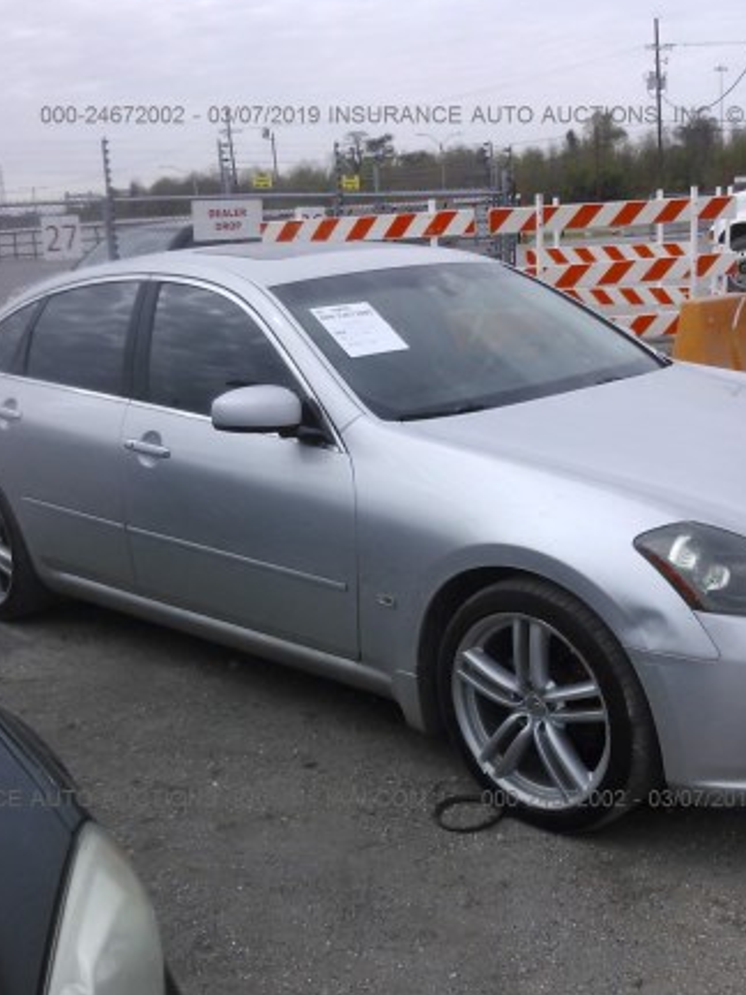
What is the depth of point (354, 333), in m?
4.422
